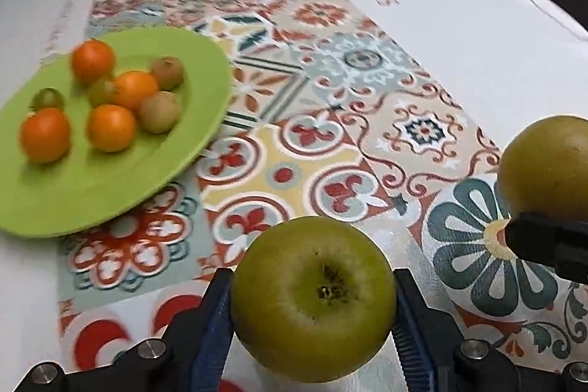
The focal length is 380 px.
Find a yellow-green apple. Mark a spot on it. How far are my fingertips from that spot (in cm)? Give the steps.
Where the fingertips would meet: pixel (311, 280), depth ~ 13.1 cm
Yellow-green apple: pixel (314, 298), depth ~ 9.9 cm
Ahead = object depth - fingertip depth = 9.9 - 13.1 = -3.2 cm
Right of the fingertips ~ 0.1 cm
Down from the fingertips ~ -0.3 cm
Total distance = sqrt(ahead**2 + right**2 + down**2) = sqrt((-3.2)**2 + 0.1**2 + (-0.3)**2) = 3.2 cm
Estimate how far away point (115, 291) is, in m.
0.176
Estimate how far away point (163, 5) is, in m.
0.384
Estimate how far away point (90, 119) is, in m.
0.213
